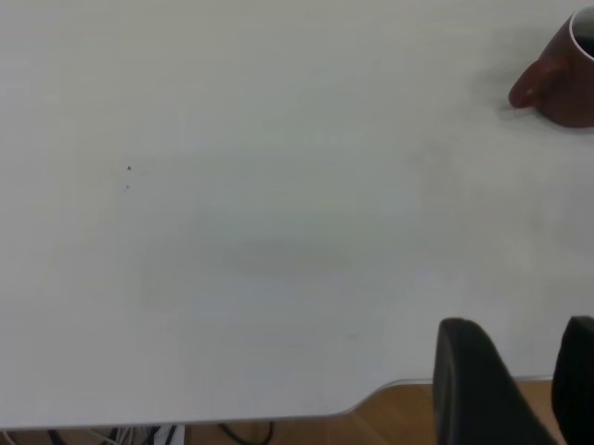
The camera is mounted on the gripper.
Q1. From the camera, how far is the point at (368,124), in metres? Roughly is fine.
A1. The scene depth at the point at (368,124) is 0.58 meters.

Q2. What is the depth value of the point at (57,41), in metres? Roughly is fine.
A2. The camera sees the point at (57,41) at a depth of 0.62 meters.

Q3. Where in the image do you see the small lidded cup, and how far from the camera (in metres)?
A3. No small lidded cup in view, so I can't say.

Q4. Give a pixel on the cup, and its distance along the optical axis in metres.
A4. (562,73), 0.52 meters

